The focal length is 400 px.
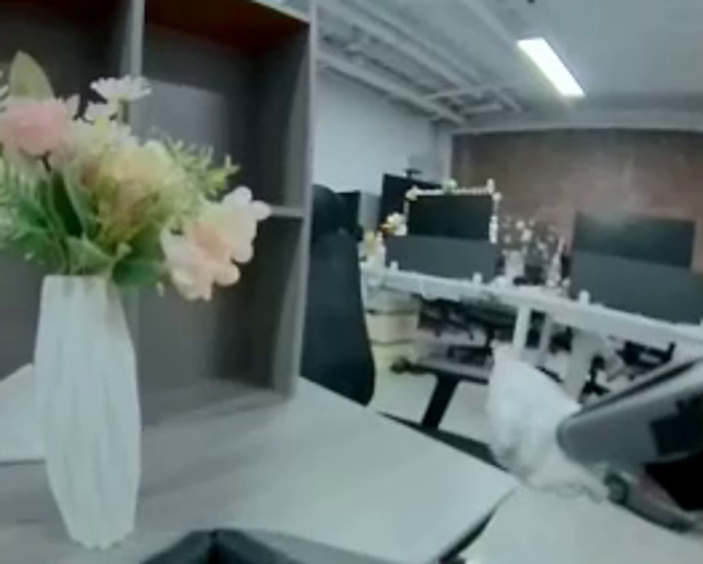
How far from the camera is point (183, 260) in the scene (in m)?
0.22

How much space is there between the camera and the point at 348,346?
117.9cm

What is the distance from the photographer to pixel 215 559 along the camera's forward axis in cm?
8.6

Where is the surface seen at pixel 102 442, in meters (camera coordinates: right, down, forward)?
(-0.156, 0.105, 0.213)

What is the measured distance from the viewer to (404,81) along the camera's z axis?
4.45 m

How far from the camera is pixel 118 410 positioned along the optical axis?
0.22 metres

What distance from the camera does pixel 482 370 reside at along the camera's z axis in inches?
45.37

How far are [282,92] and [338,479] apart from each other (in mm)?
528

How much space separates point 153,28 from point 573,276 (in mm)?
2200

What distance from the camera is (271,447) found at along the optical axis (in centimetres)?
43.4

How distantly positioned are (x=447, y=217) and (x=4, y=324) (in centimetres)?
254.0

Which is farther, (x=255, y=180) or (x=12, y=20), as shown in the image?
(x=255, y=180)

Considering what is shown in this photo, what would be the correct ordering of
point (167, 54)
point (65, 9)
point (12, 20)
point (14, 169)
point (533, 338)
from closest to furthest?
point (14, 169)
point (12, 20)
point (65, 9)
point (167, 54)
point (533, 338)

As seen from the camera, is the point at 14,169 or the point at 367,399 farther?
the point at 367,399

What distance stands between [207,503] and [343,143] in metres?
4.23

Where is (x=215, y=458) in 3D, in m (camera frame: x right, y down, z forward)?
(-0.136, 0.190, 0.389)

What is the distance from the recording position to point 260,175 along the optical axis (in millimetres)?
621

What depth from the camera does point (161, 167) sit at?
0.765 feet

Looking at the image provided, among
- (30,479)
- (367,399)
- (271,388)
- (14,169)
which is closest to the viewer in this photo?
(14,169)

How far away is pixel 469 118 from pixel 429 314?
8.959ft

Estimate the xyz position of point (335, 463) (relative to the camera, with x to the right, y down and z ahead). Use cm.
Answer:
(-0.9, 19.6, 42.3)

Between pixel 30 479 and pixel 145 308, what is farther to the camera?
pixel 145 308

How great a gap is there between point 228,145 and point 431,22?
3.45m
